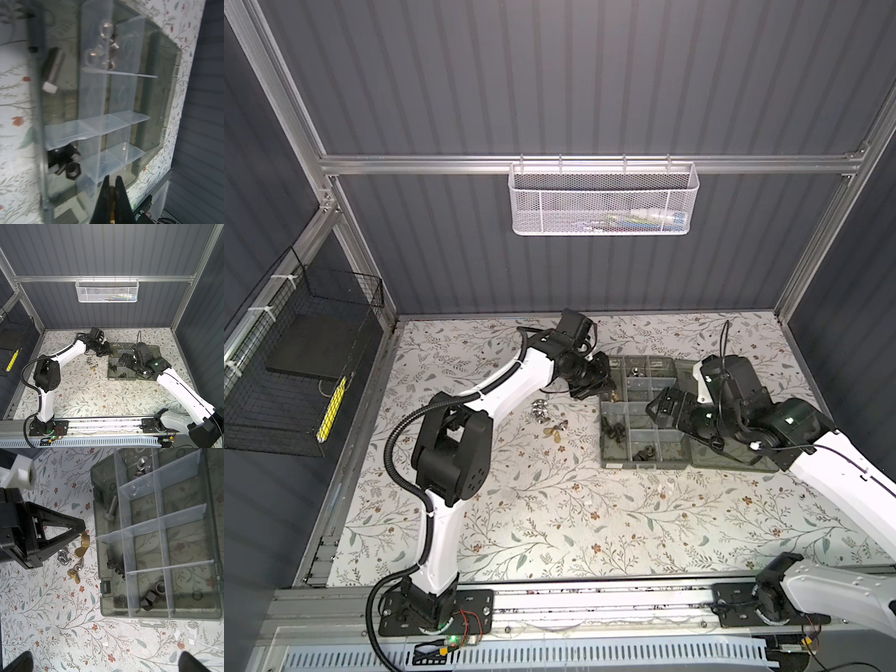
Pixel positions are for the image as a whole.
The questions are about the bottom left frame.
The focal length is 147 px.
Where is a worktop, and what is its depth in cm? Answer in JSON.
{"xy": [85, 652], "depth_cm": 37.5}
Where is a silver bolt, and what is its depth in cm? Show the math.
Pixel: (111, 508)
Opposite edges: (108, 520), (114, 495)
Span in the image = sqrt((114 - 108)^2 + (520 - 495)^2) = 26 px
Actual span: about 5.4 cm
Depth = focal length * actual span / span in the image = 147 * 5.4 / 26 = 30.5 cm
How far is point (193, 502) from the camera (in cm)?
25.6
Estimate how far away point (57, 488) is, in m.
0.439
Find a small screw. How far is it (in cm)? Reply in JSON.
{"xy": [79, 564], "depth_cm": 37.9}
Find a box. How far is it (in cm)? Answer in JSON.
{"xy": [96, 505], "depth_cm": 31.0}
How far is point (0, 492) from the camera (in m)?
0.156
